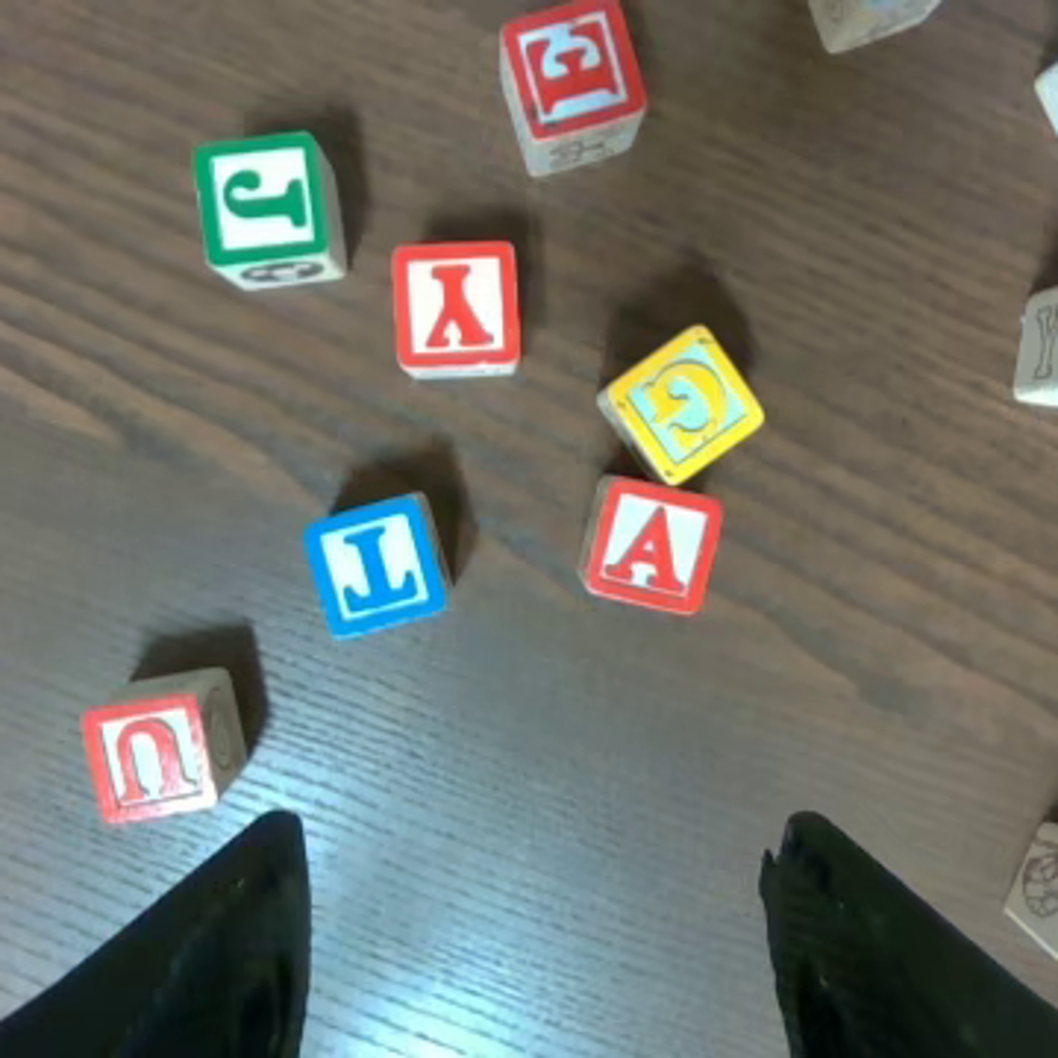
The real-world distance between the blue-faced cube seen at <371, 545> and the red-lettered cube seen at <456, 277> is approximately 6.9 cm.
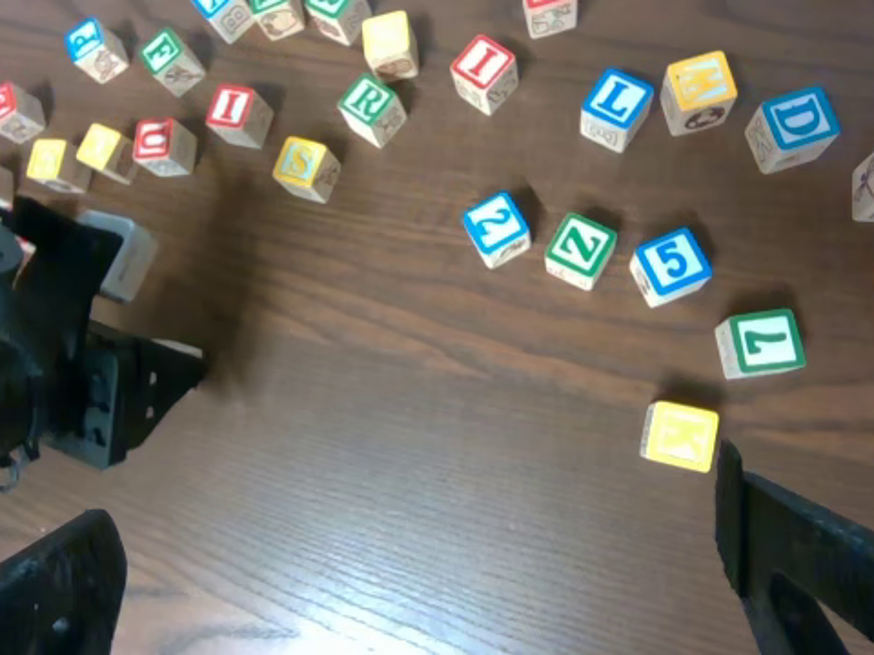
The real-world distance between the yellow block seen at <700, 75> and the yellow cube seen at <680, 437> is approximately 20.0 cm.
